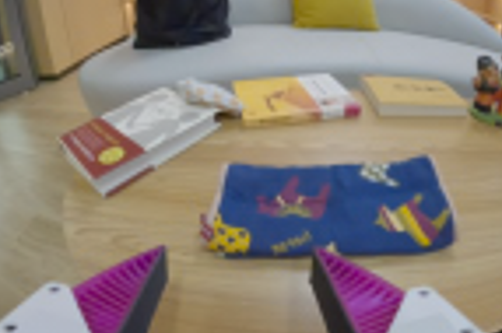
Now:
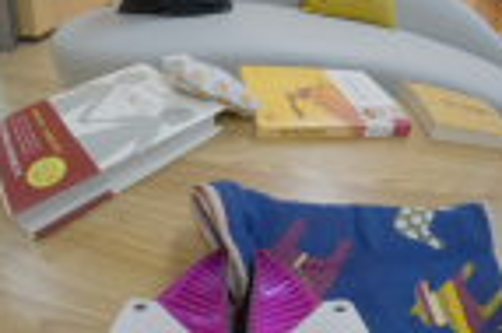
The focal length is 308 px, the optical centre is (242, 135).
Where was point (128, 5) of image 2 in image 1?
[141, 41]
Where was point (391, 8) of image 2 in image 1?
[373, 12]
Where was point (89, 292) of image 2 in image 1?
[143, 217]
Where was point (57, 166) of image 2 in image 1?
[118, 151]
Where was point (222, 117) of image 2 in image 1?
[220, 117]
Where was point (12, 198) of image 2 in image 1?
[91, 171]
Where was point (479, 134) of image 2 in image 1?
[424, 107]
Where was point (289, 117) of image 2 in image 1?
[265, 112]
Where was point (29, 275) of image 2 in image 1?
[103, 216]
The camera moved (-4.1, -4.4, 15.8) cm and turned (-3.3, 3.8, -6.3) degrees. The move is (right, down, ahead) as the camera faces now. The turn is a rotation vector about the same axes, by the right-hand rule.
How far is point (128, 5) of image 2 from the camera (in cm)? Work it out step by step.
Match in image 1: (141, 41)
Lens distortion: too large to triangulate
Depth ~ 88.0 cm
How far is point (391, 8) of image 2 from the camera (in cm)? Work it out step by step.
Match in image 1: (373, 12)
Lens distortion: too large to triangulate
Depth ~ 109.2 cm
